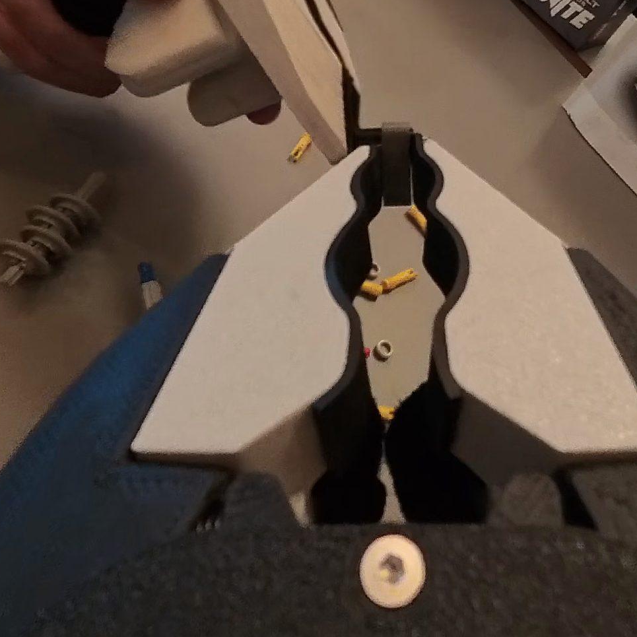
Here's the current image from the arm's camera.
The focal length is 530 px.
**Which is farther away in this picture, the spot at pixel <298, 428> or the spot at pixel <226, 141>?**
spot at pixel <226, 141>

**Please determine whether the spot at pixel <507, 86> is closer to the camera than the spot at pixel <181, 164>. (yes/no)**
No.

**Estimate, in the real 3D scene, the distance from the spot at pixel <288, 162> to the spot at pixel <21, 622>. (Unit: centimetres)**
23.0

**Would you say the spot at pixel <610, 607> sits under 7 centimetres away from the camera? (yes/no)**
Yes.

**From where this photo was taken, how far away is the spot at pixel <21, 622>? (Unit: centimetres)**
6.2

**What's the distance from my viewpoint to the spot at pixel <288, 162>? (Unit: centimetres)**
26.5

